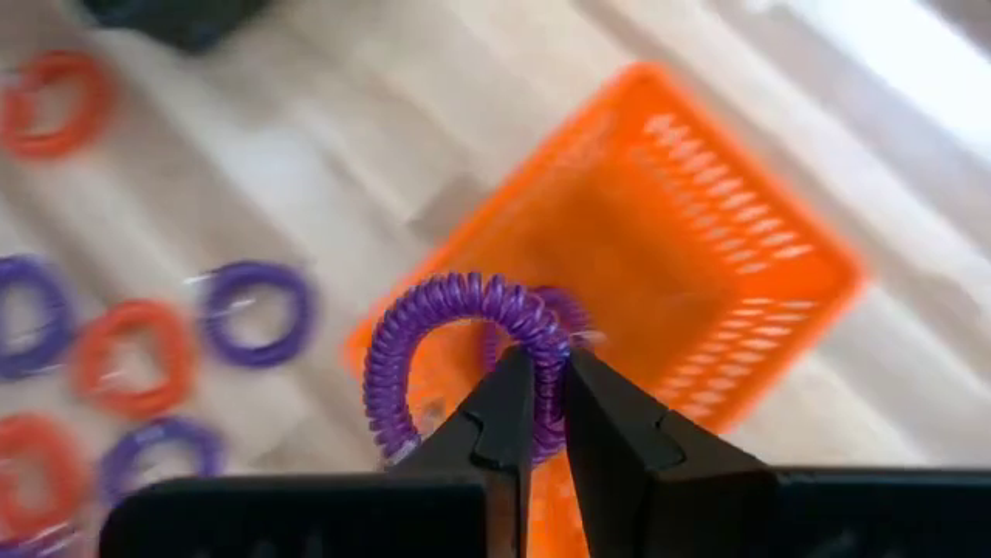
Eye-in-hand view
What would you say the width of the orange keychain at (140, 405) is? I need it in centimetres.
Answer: 6 cm
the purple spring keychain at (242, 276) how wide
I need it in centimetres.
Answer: 5 cm
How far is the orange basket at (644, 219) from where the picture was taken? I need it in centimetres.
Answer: 23 cm
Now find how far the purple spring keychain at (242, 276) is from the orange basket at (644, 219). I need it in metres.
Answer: 0.19 m
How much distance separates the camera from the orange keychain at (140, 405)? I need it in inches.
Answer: 9 in
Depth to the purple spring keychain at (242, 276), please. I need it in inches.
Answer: 9 in
